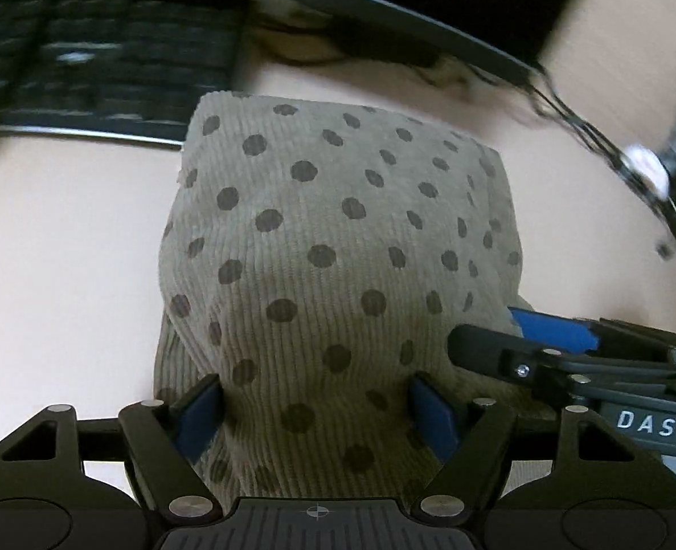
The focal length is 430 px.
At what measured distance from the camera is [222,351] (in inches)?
4.51

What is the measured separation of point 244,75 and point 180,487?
0.292 metres

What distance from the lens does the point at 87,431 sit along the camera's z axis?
0.252 feet

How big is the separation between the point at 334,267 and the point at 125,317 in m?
0.096

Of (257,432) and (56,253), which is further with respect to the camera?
(56,253)

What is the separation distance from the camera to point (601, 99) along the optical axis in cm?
47.9

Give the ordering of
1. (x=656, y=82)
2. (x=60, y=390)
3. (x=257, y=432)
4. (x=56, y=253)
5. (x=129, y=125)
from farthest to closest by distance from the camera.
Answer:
(x=656, y=82) > (x=129, y=125) > (x=56, y=253) > (x=60, y=390) > (x=257, y=432)

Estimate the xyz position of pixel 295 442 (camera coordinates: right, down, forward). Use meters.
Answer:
(-0.011, 0.046, 0.110)

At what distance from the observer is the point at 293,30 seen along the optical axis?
350 mm

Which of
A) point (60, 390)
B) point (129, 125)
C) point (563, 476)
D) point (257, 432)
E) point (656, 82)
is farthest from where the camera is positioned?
point (656, 82)

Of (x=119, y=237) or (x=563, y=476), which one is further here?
(x=119, y=237)

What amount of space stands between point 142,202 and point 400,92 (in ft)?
0.855

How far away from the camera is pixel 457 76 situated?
1.407ft

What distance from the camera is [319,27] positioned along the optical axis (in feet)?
1.186

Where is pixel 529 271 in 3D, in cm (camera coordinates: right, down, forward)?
(13.9, -0.2, 28.9)

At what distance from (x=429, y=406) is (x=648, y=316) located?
0.364 metres

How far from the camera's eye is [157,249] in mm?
183

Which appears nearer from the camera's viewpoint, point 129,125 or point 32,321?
point 32,321

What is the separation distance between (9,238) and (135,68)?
12.4 cm

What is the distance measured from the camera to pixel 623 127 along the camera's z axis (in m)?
0.462

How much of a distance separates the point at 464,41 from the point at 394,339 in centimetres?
22.1

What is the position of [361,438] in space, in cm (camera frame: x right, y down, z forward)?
(0.7, 4.6, 11.4)

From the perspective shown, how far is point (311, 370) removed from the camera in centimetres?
11.4
